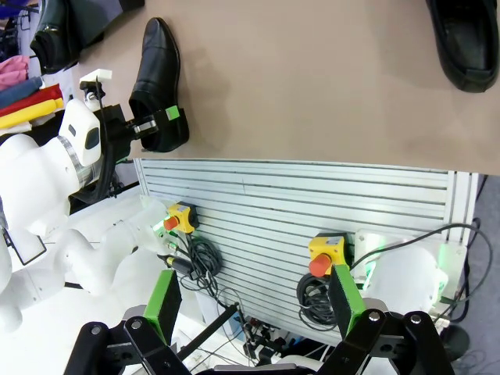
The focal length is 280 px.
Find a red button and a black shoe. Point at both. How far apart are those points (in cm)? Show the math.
Red button: pixel (322, 263), depth: about 55.2 cm
Black shoe: pixel (55, 44), depth: about 53.0 cm
Offset across the image: about 83.2 cm
Depth offset = 55.2 - 53.0 = 2.2 cm
Distance = sqrt(offset across the image^2 + depth offset^2) = sqrt(83.2^2 + 2.2^2) = 83.2 cm
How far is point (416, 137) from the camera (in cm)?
32.0
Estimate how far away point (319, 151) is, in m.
0.41
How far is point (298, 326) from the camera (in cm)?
80.8
